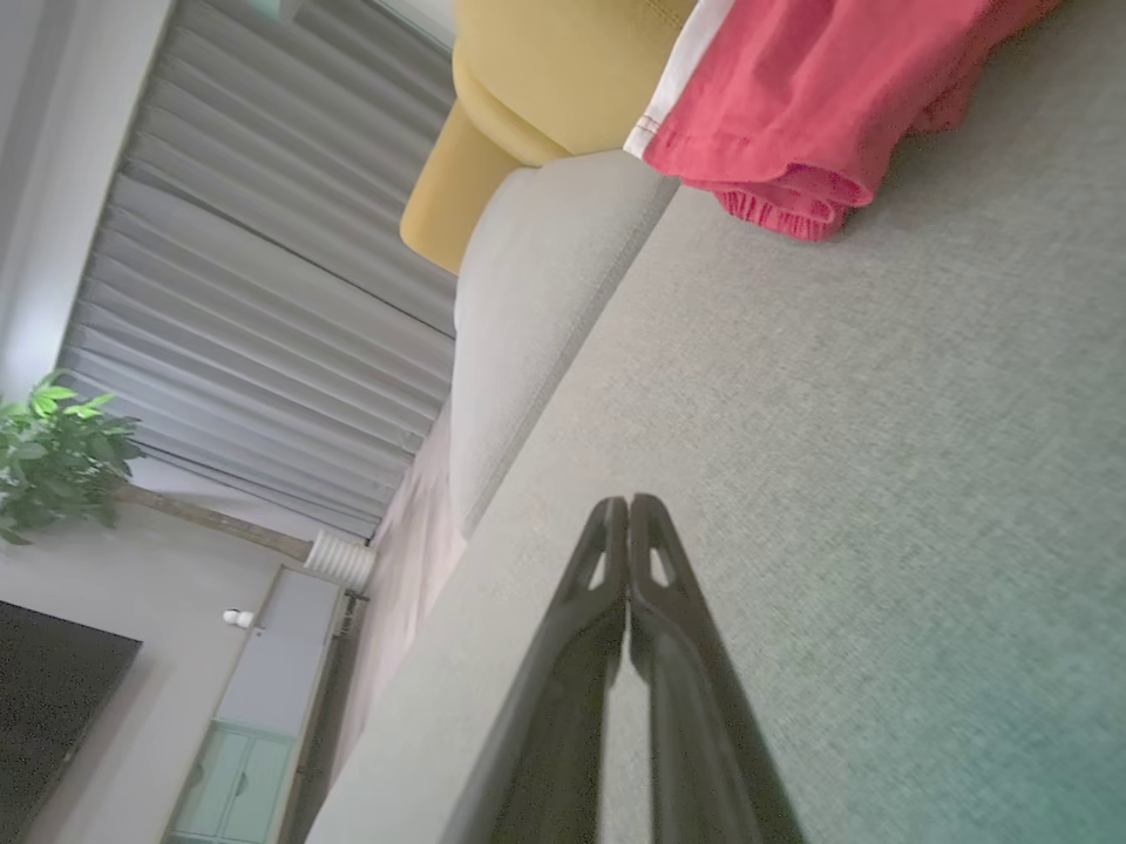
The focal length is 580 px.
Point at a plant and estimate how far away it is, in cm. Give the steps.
Position in the image: (49, 458)
Endpoints: (18, 544), (82, 396)
Apparent size = √((82 - 18)² + (544 - 396)²) = 161 px
Actual size ≈ 79.8 cm
Depth = focal length · actual size / apparent size = 580 · 79.8 / 161 = 287.5 cm
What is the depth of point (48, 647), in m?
2.262
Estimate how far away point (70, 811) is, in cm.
190.8
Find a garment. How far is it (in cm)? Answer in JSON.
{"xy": [812, 107], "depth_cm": 18.2}
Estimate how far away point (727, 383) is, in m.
0.233
